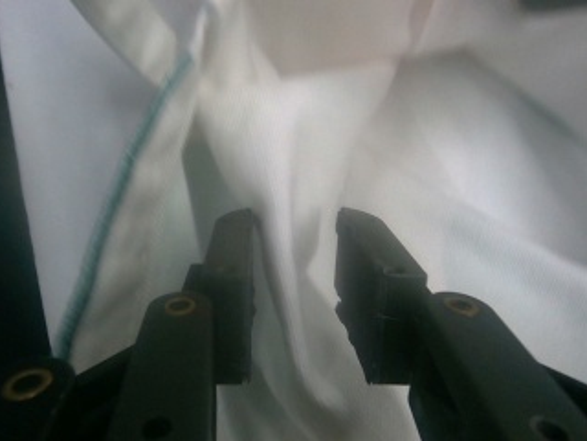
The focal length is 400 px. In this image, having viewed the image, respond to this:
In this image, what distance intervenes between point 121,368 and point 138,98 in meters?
0.12

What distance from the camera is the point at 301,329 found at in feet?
0.40

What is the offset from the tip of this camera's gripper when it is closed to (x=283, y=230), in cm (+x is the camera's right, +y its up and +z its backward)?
(-0.2, 0.3, -0.6)

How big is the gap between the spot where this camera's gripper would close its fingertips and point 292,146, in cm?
4.1

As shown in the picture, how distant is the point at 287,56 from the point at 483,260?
0.350 ft

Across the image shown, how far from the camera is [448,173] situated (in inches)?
6.35

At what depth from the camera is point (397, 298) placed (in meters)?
0.08

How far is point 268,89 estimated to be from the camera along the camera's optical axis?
0.477 feet

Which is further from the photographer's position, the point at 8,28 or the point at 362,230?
the point at 8,28

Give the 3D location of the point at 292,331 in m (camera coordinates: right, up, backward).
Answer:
(-0.001, -0.033, -0.117)

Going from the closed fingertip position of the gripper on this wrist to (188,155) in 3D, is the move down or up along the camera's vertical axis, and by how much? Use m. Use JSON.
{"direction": "up", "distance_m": 0.030}

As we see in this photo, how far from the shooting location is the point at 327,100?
16.0 cm

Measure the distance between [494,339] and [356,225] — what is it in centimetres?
4.0

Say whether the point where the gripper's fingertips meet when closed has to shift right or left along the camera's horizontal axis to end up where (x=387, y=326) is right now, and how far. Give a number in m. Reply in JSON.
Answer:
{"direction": "right", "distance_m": 0.018}

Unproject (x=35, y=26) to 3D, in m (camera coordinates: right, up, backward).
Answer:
(-0.111, 0.084, -0.162)

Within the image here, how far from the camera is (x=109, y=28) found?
146 mm

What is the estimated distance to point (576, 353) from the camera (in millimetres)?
143

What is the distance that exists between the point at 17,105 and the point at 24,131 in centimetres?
1.2

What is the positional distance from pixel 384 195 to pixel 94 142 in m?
0.11

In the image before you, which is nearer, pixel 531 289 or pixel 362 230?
pixel 362 230

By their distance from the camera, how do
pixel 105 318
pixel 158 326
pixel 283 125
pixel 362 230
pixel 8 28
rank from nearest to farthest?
pixel 158 326
pixel 362 230
pixel 105 318
pixel 283 125
pixel 8 28

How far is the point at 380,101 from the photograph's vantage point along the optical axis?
0.546ft

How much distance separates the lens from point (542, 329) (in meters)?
0.14

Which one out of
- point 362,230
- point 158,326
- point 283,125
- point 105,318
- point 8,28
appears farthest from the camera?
point 8,28

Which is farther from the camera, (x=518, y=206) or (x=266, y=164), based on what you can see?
(x=518, y=206)

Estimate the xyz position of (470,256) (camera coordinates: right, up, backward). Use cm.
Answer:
(6.3, -1.3, -14.9)

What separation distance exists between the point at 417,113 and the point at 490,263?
6.6cm
